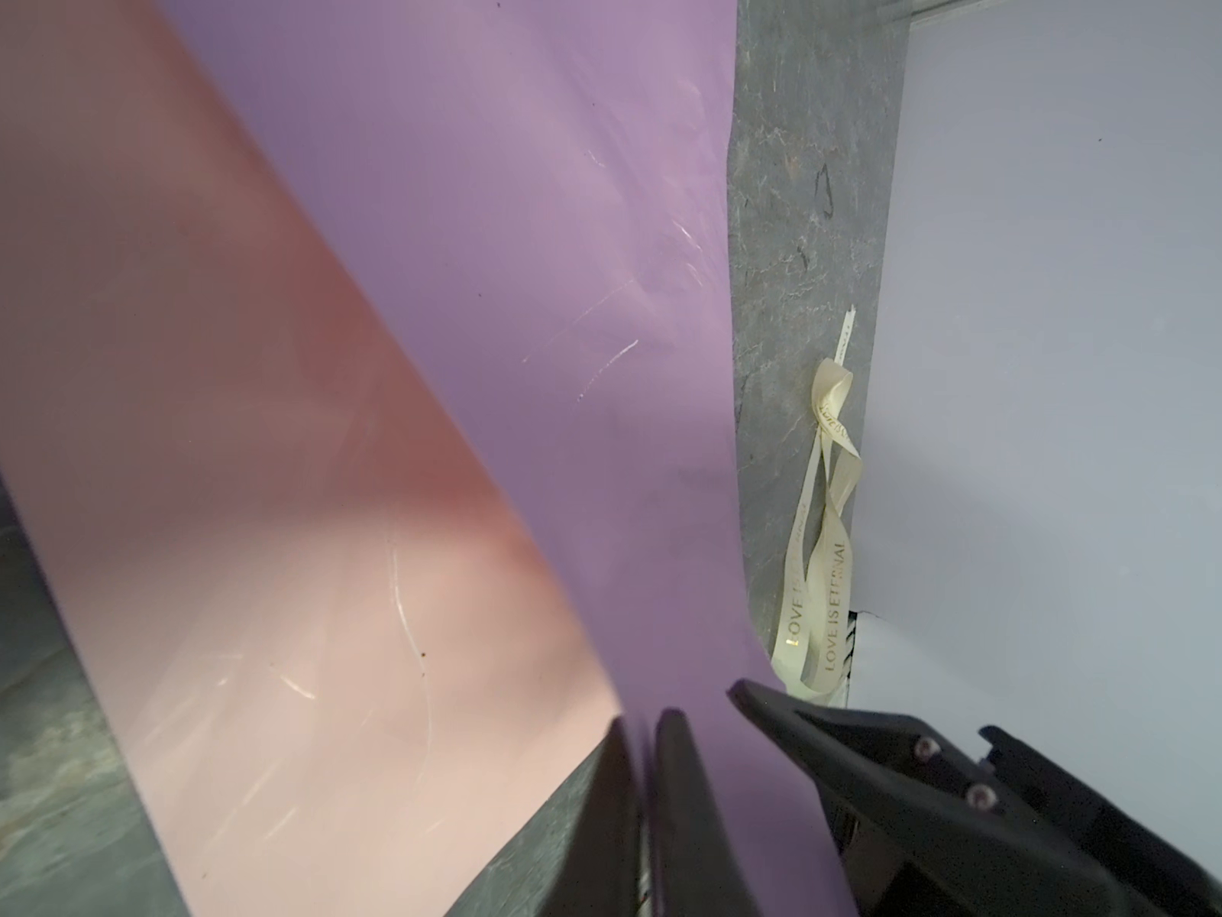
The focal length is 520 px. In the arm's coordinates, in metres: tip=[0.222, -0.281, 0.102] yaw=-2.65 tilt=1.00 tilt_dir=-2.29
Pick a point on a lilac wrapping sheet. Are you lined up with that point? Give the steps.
Lilac wrapping sheet: at (493, 144)
Going straight down, the gripper lands at: (389, 626)
Error right in the image ~ 0.039 m
Error up in the image ~ 0.121 m
Image right, in the arm's axes = (cos(yaw), sin(yaw)) = (cos(-2.65), sin(-2.65)) = (-0.882, -0.472)
Image up, in the arm's axes = (-sin(yaw), cos(yaw)) = (0.472, -0.882)
Move = error right * image right + error up * image up = 0.039 * (-0.882, -0.472) + 0.121 * (0.472, -0.882) = (0.023, -0.125) m
New position = tip + move = (0.222, -0.281) + (0.023, -0.125) = (0.245, -0.406) m
Length of the move = sqrt(0.023**2 + (-0.125)**2) = 0.127 m
Lined up (within 0.02 m)? 0.127 >= 0.02, so no
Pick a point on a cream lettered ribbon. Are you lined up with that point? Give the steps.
Cream lettered ribbon: at (809, 654)
Going straight down, the gripper lands at: (389, 626)
Error right in the image ~ 0.334 m
Error up in the image ~ -0.158 m
Image right, in the arm's axes = (cos(yaw), sin(yaw)) = (cos(-2.65), sin(-2.65)) = (-0.882, -0.472)
Image up, in the arm's axes = (-sin(yaw), cos(yaw)) = (0.472, -0.882)
Move = error right * image right + error up * image up = 0.334 * (-0.882, -0.472) + (-0.158) * (0.472, -0.882) = (-0.369, -0.018) m
New position = tip + move = (0.222, -0.281) + (-0.369, -0.018) = (-0.147, -0.299) m
Length of the move = sqrt((-0.369)**2 + (-0.018)**2) = 0.369 m
Lined up (within 0.02 m)? 0.369 >= 0.02, so no
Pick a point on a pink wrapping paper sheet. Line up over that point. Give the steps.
Pink wrapping paper sheet: at (274, 529)
Going straight down, the gripper lands at: (389, 626)
Error right in the image ~ -0.022 m
Error up in the image ~ 0.030 m
Image right, in the arm's axes = (cos(yaw), sin(yaw)) = (cos(-2.65), sin(-2.65)) = (-0.882, -0.472)
Image up, in the arm's axes = (-sin(yaw), cos(yaw)) = (0.472, -0.882)
Move = error right * image right + error up * image up = -0.022 * (-0.882, -0.472) + 0.030 * (0.472, -0.882) = (0.034, -0.016) m
New position = tip + move = (0.222, -0.281) + (0.034, -0.016) = (0.256, -0.297) m
Length of the move = sqrt(0.034**2 + (-0.016)**2) = 0.038 m
Lined up to begin with (within 0.02 m)? 0.038 >= 0.02, so no
